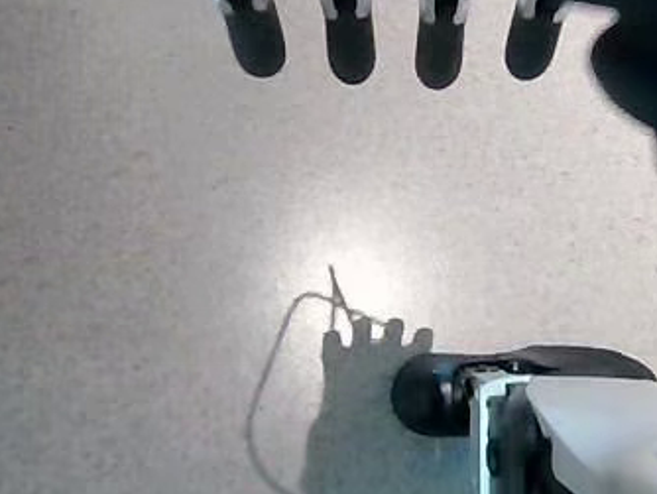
Compute the depth difference, the spot at pixel (x=416, y=97) minus the spot at pixel (x=197, y=406). Roughly is fine.

7 cm

What's the straight distance from the spot at pixel (x=416, y=97) over to the spot at pixel (x=412, y=420)? Roughly is fine.

26 cm

Range to the spot at pixel (x=597, y=477)? Roughly is fine.

13 cm

Estimate the distance from the camera to the spot at pixel (x=382, y=455). Roughly is fine.

42 cm

